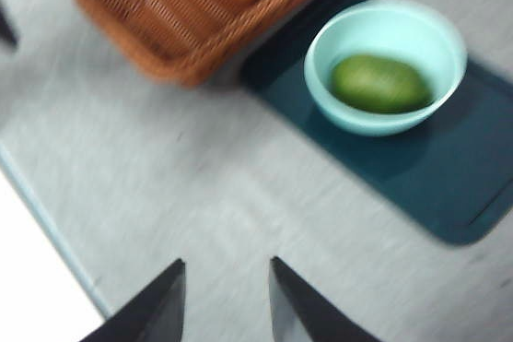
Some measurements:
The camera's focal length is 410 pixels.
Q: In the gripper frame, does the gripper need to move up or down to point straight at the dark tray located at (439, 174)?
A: It's down.
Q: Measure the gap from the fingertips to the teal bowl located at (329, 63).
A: That's about 12.1in.
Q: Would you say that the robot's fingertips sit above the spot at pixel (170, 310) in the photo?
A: Yes.
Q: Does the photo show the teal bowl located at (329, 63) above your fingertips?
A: Yes.
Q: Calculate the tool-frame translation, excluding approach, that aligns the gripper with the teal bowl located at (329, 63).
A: It's 3.8in to the right and 1.0in up in the gripper's frame.
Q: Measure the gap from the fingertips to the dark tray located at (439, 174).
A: That's about 11.4in.
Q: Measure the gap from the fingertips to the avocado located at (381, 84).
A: That's about 10.6in.
